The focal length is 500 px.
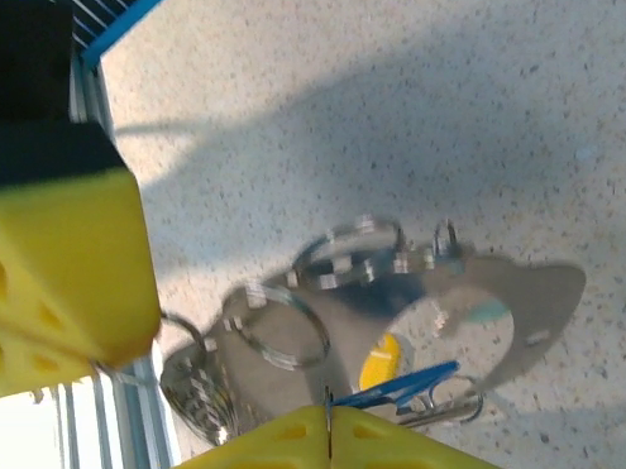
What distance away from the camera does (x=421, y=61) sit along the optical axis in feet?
1.06

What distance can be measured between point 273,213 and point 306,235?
0.115ft

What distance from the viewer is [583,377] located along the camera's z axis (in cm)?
20.3

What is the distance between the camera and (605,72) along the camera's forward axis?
0.834 feet

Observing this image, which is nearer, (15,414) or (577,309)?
(577,309)

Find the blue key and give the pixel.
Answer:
(414,381)

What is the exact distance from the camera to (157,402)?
0.33 m

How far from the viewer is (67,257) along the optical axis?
94 millimetres

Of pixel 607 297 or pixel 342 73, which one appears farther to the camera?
pixel 342 73

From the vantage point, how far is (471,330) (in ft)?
0.78

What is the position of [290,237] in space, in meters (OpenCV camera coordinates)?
(-0.015, 0.002, 0.320)

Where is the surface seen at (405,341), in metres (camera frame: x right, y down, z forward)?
(0.047, 0.055, 0.250)

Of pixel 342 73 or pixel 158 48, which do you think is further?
pixel 158 48

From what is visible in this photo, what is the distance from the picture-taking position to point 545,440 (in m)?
0.20

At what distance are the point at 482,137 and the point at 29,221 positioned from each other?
24.2 centimetres

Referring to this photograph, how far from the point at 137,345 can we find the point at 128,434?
0.867ft

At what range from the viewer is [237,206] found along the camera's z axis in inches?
14.05

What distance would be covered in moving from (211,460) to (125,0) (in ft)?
2.19
